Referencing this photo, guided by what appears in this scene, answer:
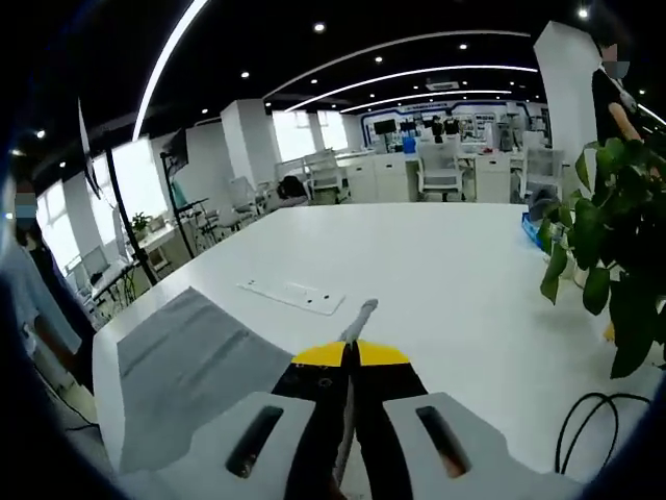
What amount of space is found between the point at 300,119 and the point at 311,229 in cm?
606.9

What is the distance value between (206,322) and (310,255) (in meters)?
0.327

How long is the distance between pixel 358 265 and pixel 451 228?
0.958 feet

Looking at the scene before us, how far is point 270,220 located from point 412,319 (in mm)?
891

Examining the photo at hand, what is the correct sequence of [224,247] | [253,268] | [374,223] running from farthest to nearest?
[224,247] → [374,223] → [253,268]

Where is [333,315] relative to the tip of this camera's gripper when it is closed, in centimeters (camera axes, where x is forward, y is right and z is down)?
(24.2, -3.2, 7.2)

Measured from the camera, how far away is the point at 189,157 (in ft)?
12.363

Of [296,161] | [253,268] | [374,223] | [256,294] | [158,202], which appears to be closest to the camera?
[256,294]

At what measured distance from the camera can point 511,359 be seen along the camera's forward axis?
0.198 m

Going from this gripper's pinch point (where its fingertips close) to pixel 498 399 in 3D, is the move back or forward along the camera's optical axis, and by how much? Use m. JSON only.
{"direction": "forward", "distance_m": 0.031}

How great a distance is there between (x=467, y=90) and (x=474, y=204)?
6.527m

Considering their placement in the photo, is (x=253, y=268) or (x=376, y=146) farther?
(x=376, y=146)

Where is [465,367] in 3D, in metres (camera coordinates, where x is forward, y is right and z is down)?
(0.219, 0.155, 0.161)

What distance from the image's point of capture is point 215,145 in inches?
166.59

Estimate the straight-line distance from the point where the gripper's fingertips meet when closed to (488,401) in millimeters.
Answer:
206

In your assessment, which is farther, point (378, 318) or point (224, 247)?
point (224, 247)

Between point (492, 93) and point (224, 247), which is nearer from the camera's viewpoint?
point (224, 247)

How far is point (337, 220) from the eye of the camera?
0.823m

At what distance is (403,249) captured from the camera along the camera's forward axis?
52.7cm

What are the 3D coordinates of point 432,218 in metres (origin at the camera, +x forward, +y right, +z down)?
(0.663, 0.277, -0.075)

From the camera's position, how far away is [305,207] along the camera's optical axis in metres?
1.085

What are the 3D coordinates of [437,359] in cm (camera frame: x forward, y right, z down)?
(24.4, 12.2, 15.7)

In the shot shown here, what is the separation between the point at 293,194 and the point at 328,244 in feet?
7.386

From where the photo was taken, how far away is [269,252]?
2.224 ft

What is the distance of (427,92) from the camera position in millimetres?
5052

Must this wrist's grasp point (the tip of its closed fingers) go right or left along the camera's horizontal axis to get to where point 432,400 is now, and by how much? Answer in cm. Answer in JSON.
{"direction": "right", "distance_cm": 1.7}

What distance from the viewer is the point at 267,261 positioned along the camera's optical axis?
0.613m
